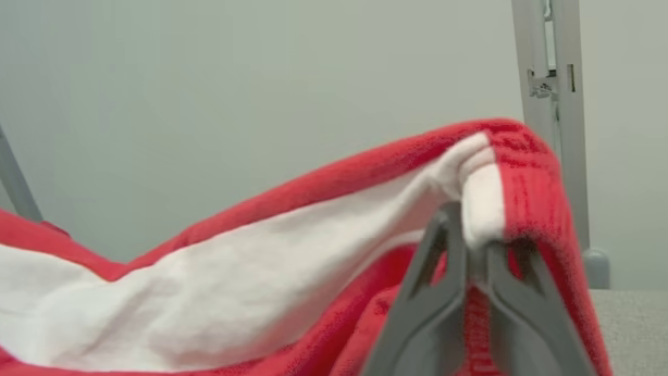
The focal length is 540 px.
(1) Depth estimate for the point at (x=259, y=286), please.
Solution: 0.145 metres
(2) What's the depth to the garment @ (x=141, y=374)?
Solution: 0.171 metres
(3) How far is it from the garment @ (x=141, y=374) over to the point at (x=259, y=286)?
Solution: 0.052 metres
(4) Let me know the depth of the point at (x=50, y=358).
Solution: 0.185 metres
